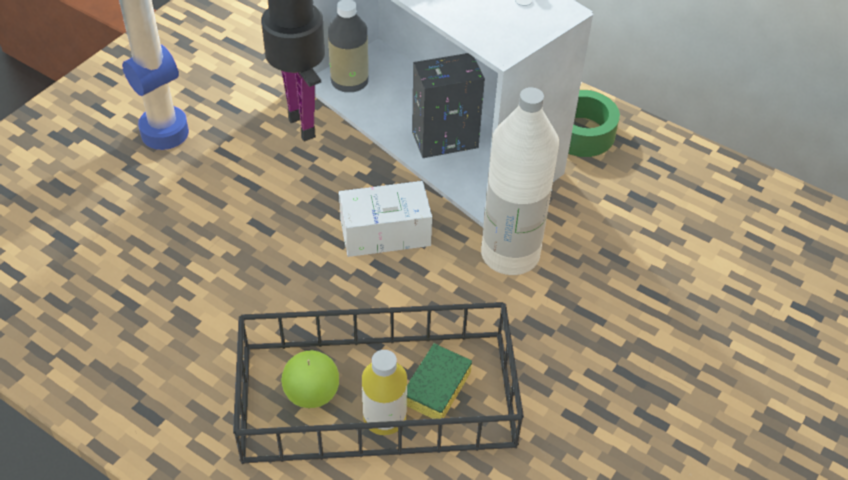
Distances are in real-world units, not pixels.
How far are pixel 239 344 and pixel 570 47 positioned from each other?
600 mm

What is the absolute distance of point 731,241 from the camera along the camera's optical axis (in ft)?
5.166

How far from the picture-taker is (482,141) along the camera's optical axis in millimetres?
1689

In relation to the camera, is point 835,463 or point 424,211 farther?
point 424,211

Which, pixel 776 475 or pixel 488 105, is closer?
pixel 776 475

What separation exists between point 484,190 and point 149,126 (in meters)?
0.543

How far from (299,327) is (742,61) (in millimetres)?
964

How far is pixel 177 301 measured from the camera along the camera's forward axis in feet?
4.850

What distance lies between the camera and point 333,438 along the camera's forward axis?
1342mm

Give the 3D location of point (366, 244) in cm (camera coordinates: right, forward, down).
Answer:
(-8.4, 152.3, 0.7)

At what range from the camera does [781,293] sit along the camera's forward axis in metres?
1.512

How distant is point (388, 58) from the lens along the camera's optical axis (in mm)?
1818

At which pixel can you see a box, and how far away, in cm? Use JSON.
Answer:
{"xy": [447, 104], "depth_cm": 158.5}

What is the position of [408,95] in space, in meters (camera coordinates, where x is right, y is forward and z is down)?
(-0.026, 1.757, -0.244)

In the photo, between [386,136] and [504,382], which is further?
[386,136]

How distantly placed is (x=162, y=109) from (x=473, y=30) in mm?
536

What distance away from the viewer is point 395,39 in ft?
5.955

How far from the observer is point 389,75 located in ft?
5.869
